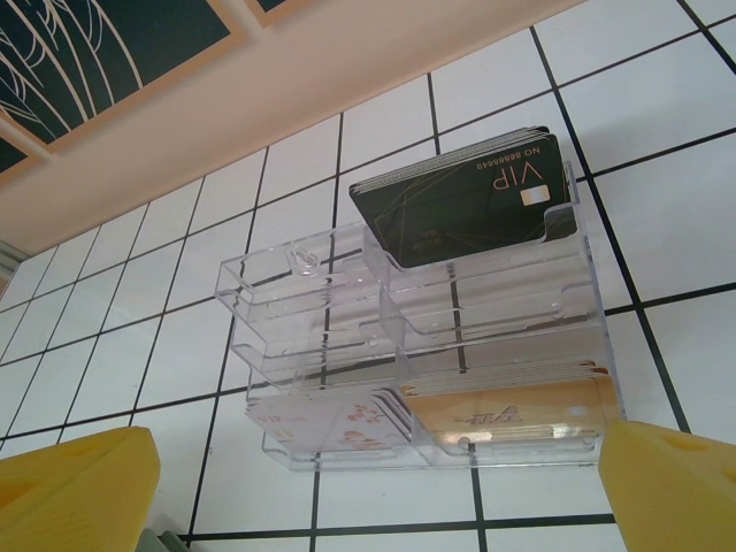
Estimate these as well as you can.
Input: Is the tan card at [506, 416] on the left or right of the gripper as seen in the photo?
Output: Right.
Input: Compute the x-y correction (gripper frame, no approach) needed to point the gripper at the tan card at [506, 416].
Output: Right: 6.5 centimeters, down: 8.4 centimeters.
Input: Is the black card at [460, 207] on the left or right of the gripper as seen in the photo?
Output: Right.
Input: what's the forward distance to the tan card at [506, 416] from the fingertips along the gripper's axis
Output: 9.9 centimeters.
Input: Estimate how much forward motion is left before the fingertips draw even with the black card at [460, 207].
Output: 12.9 centimeters.
